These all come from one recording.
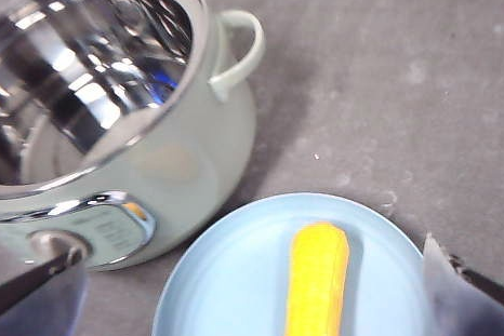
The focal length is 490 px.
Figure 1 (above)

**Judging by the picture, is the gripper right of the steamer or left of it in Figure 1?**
right

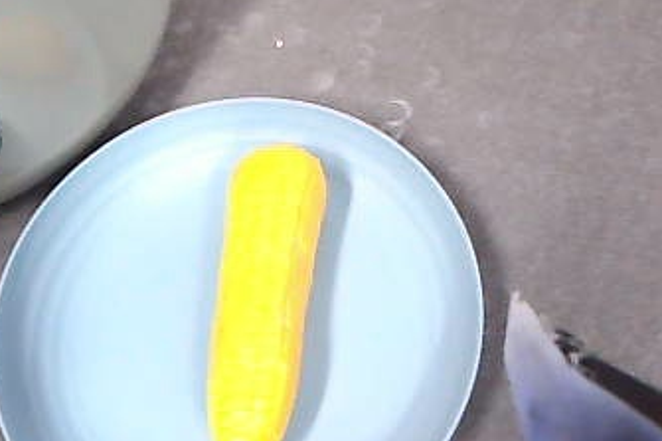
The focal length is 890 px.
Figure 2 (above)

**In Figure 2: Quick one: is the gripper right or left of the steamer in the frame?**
right

